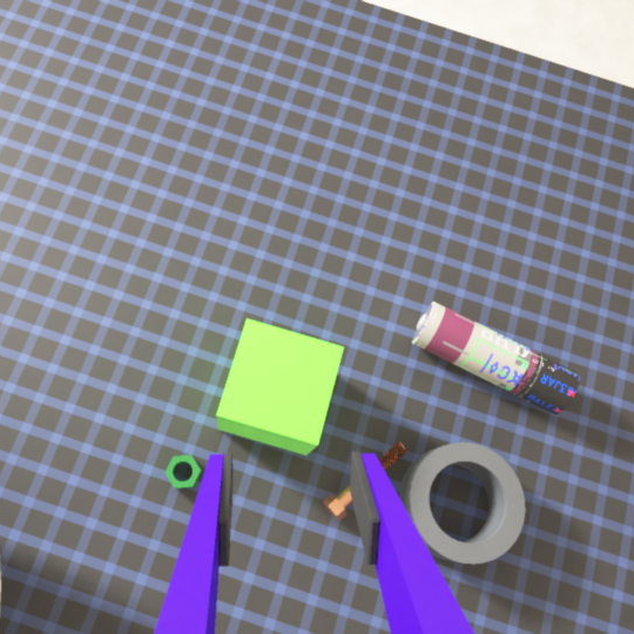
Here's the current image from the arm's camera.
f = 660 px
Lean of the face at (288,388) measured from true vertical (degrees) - 90°
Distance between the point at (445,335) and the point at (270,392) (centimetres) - 8.5 cm
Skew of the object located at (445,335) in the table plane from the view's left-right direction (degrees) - 26°
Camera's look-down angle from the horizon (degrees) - 71°
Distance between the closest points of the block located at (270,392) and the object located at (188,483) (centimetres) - 1.6 cm
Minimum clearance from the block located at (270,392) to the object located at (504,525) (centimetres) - 4.3 cm
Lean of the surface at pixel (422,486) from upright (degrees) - 90°
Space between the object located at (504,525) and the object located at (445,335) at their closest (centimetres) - 3.0 cm
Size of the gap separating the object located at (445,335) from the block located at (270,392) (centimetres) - 3.8 cm
